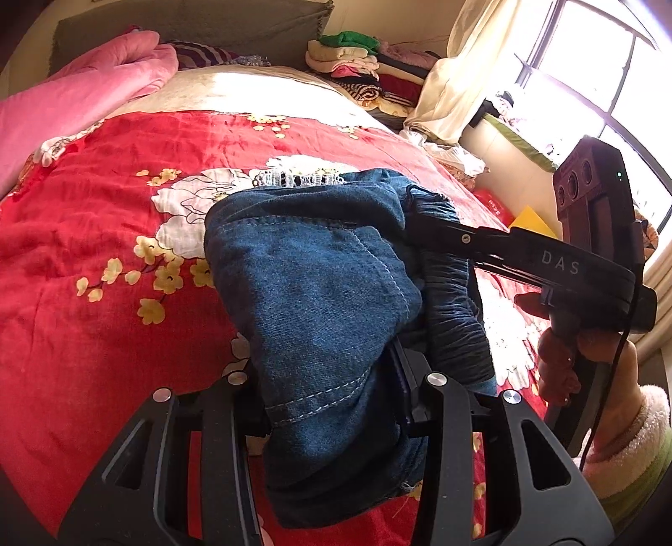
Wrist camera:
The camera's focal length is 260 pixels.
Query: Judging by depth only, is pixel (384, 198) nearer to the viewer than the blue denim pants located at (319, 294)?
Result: nope
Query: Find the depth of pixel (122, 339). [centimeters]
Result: 12.6cm, roughly.
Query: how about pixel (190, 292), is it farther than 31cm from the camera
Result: nope
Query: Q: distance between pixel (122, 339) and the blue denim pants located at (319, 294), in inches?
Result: Around 5.8in, point to point.
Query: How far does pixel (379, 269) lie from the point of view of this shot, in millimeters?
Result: That's 112mm.
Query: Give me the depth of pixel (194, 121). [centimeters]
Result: It's about 36.3cm away.
